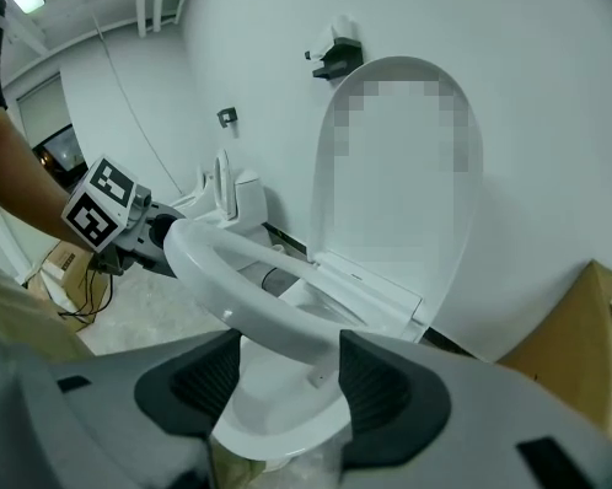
Can you estimate how far the spot at [430, 359] is from the spot at [275, 390]? Give it in inches. Round it.

27 inches

Estimate depth: the spot at [289, 181]. Give it in inches. Round it.

44 inches

Which has more distance from the camera: the spot at [154, 119] or the spot at [430, 359]?

the spot at [154, 119]

